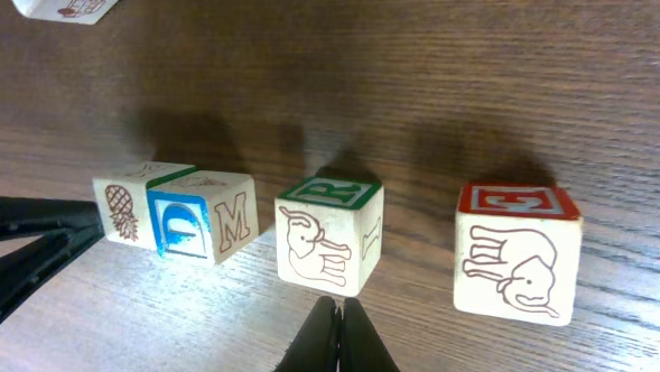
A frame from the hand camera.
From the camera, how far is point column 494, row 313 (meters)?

approx. 0.10 meters

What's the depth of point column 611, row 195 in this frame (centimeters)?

approx. 11 centimeters

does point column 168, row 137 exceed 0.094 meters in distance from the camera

yes

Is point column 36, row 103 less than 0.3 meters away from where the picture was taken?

yes

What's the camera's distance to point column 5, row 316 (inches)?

approx. 5 inches

